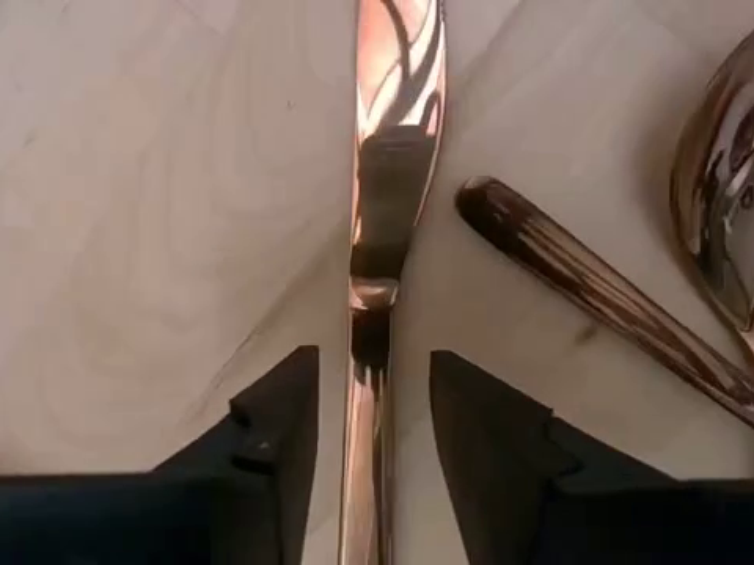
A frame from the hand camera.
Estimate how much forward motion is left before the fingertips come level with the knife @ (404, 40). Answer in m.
I'd say 0.020 metres.

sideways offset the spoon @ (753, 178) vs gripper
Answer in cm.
6.8 centimetres to the right to line up with the spoon @ (753, 178).

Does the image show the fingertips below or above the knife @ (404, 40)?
In the image, the fingertips are below the knife @ (404, 40).

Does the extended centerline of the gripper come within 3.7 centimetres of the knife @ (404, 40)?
no

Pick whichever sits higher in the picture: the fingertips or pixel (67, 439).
The fingertips are higher in the picture.

